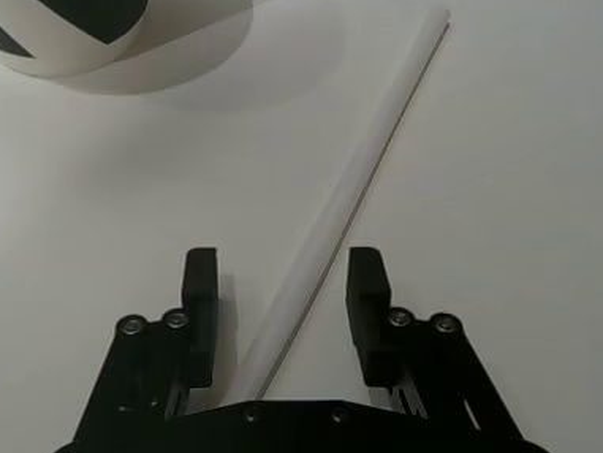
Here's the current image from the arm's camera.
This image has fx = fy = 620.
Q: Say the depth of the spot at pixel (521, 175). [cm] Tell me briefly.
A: About 21.0 cm from the camera.
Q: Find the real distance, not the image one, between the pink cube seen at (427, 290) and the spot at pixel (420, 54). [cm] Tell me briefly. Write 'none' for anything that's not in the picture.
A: none
